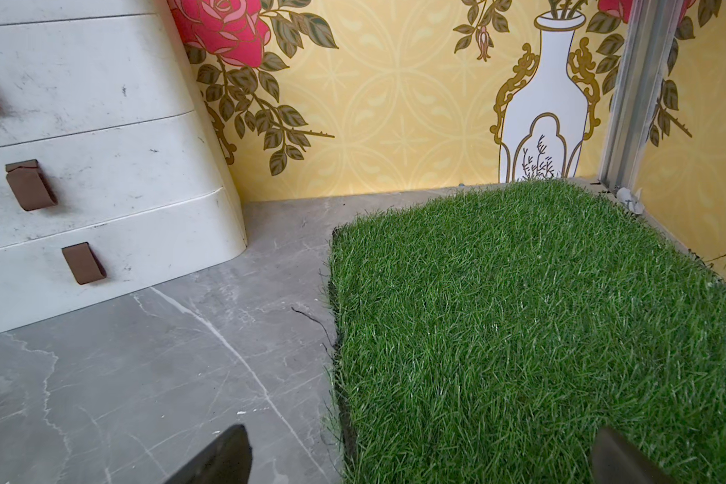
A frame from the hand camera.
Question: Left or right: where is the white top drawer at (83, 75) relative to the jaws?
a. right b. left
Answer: b.

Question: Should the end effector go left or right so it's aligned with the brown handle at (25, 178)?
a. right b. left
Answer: b.

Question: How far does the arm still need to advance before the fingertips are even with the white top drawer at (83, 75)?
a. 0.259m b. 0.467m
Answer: a.

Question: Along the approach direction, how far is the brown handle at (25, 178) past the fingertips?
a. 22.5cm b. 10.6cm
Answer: a.

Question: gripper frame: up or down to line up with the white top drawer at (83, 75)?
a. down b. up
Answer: b.

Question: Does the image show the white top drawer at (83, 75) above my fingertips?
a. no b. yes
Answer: b.

